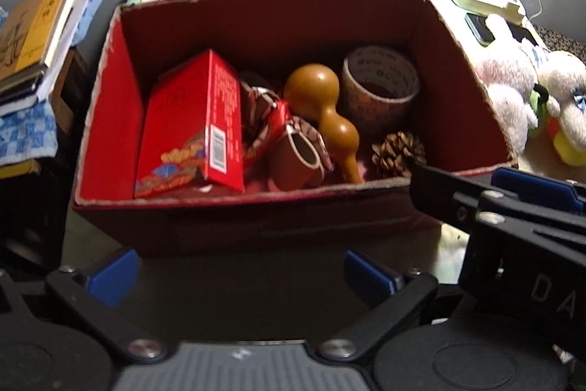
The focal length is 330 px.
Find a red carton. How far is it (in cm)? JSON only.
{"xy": [189, 124], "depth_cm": 27.4}
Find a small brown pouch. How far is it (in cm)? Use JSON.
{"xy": [296, 160], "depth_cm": 27.7}
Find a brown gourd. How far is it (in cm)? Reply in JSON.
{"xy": [323, 106], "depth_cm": 30.9}
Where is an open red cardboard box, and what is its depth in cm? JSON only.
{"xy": [109, 106], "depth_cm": 24.0}
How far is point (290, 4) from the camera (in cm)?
27.5
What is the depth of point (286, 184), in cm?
29.5
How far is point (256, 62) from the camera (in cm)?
34.0
